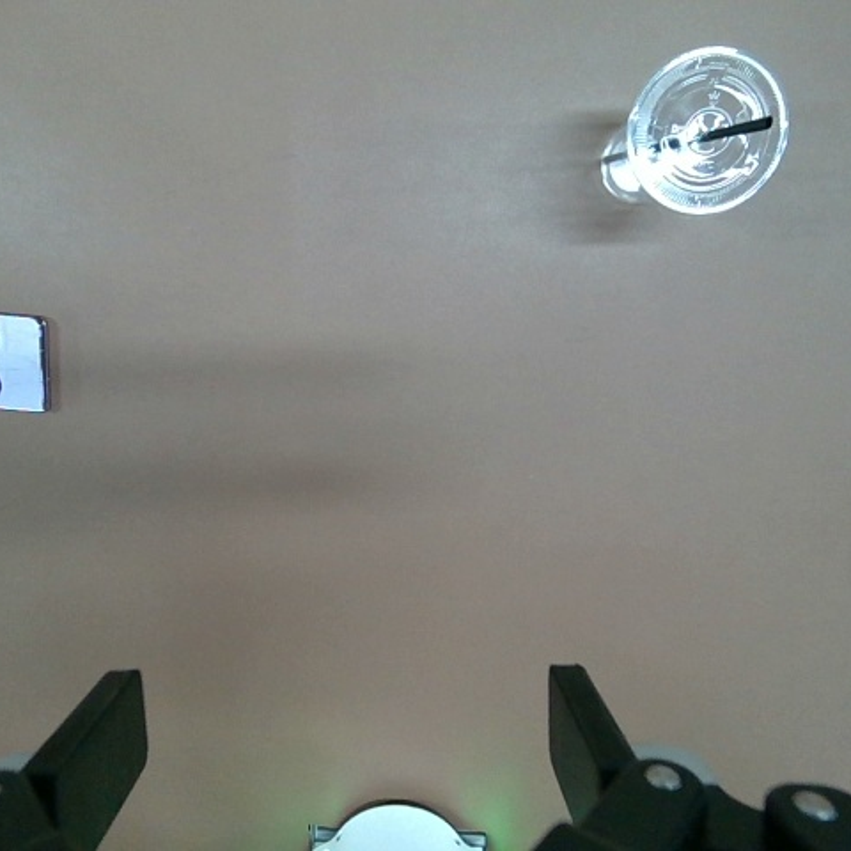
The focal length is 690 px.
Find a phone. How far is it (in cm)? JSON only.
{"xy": [4, 346], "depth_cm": 59.9}
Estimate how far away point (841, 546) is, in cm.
62.8
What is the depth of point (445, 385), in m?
0.608
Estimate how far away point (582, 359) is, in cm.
59.8
